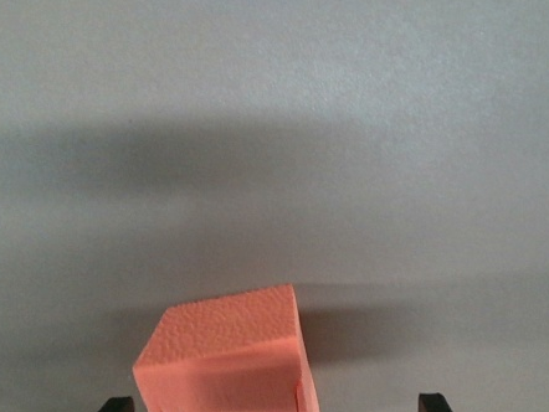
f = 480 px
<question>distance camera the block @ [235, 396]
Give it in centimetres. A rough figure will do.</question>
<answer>17</answer>
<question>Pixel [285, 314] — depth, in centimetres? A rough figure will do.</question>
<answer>19</answer>
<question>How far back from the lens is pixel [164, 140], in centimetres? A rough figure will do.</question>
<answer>21</answer>
